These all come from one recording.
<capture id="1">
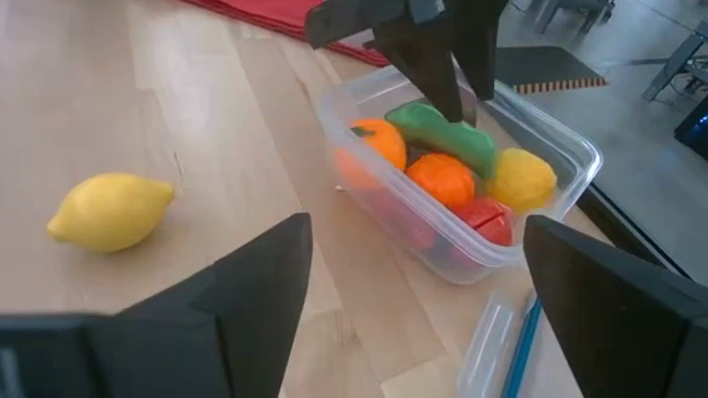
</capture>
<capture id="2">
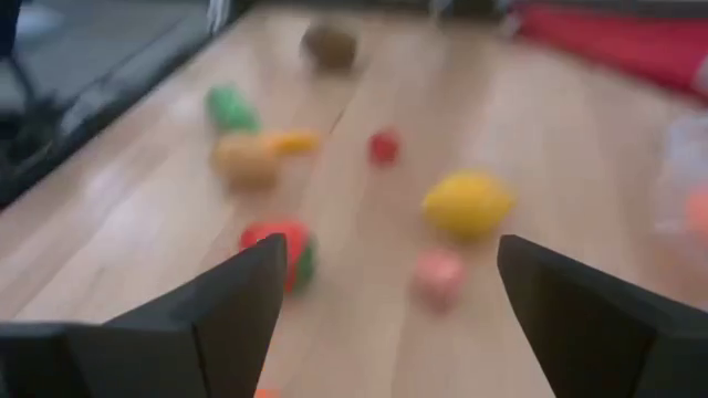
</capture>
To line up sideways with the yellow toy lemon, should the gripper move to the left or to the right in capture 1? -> left
